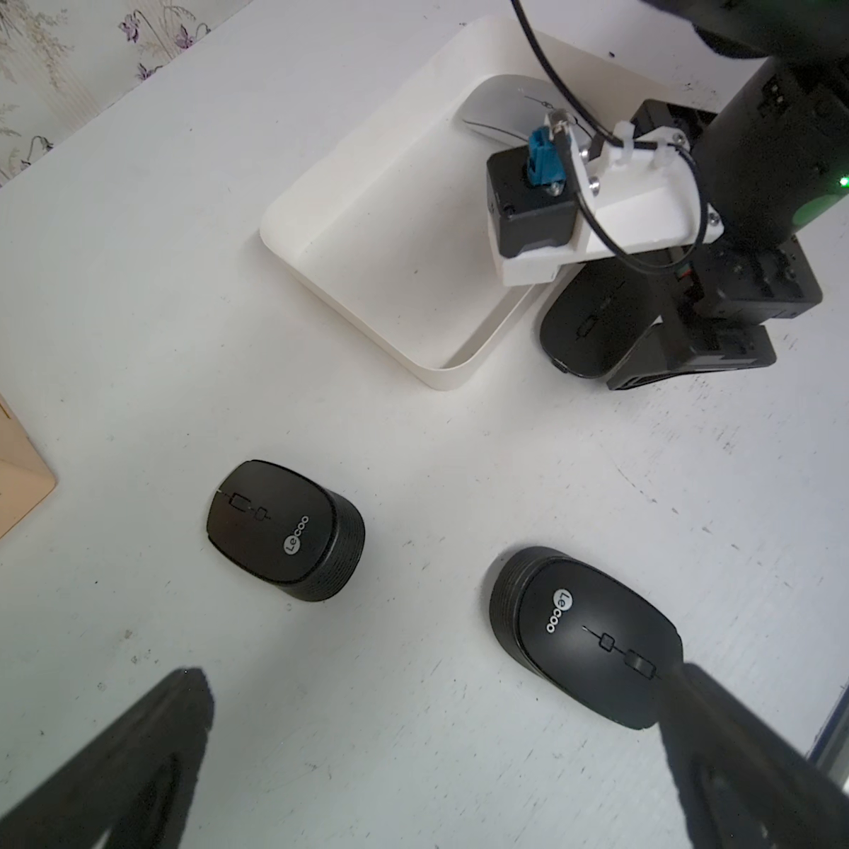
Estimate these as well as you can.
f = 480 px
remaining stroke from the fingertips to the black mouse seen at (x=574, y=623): 10 centimetres.
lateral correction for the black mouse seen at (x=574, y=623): Right.
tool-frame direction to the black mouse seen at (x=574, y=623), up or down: Down.
